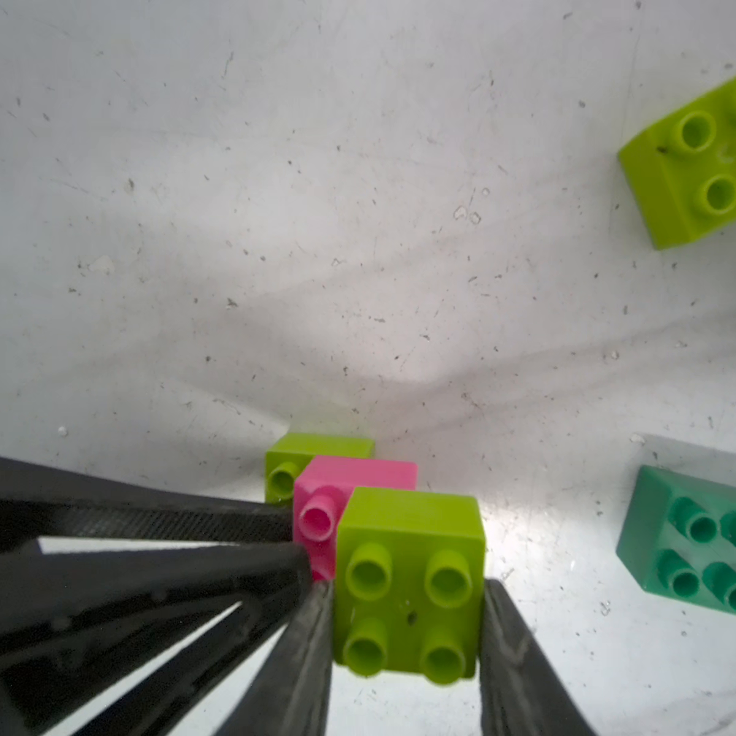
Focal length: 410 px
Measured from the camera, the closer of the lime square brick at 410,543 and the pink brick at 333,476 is the lime square brick.
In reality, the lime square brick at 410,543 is 3.1 cm wide.
